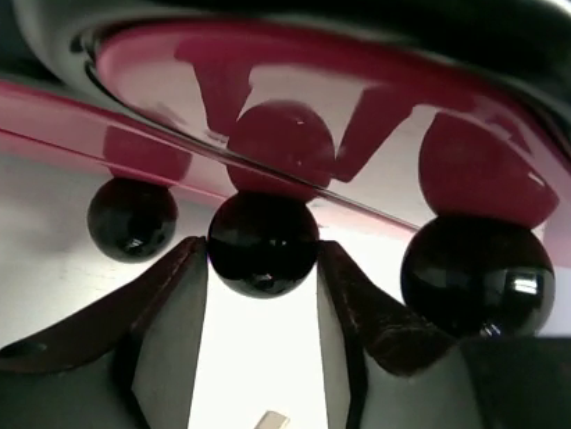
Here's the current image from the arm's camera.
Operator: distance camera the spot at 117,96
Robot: 8.2 centimeters
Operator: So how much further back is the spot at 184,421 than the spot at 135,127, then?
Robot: 2.1 centimeters
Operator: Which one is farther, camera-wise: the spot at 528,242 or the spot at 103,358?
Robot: the spot at 528,242
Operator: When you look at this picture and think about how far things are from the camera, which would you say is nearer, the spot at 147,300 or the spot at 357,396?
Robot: the spot at 357,396
